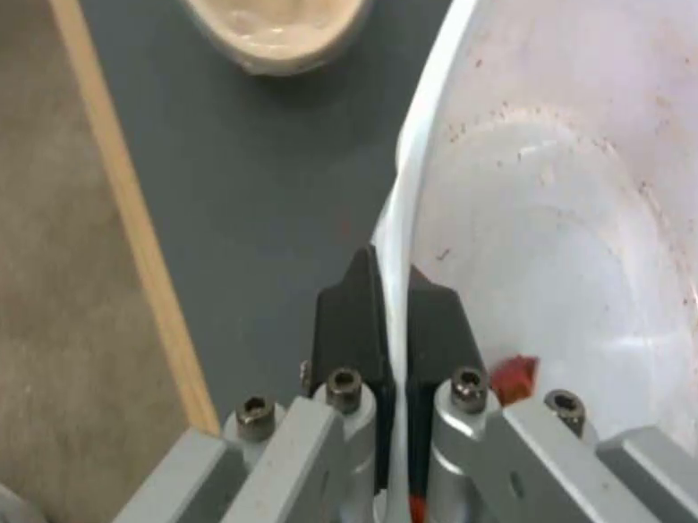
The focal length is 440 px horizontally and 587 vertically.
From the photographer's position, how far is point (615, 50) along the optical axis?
170 millimetres

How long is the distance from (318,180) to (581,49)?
0.185 metres

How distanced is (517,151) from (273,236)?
0.169 meters

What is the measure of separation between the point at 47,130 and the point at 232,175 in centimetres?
107.9

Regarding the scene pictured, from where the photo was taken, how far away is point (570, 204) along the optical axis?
0.184 metres

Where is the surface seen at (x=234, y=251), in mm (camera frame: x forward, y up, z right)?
(289, 5, -76)

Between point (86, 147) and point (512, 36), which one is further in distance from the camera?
point (86, 147)

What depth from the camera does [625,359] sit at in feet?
0.607

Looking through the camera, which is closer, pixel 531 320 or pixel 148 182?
pixel 531 320

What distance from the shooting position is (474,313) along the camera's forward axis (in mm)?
176

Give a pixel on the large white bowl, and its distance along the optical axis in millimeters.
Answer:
(593,193), 186 millimeters

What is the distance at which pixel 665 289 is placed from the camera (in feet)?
0.609

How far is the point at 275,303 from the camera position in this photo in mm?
283

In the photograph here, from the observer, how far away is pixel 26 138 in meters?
1.089

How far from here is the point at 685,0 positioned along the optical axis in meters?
0.162

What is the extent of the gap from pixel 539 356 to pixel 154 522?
0.158 m

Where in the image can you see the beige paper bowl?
(278,5)

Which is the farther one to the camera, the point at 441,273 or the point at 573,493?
the point at 441,273

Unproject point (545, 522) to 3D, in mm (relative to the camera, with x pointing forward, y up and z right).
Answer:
(70, -32, 32)
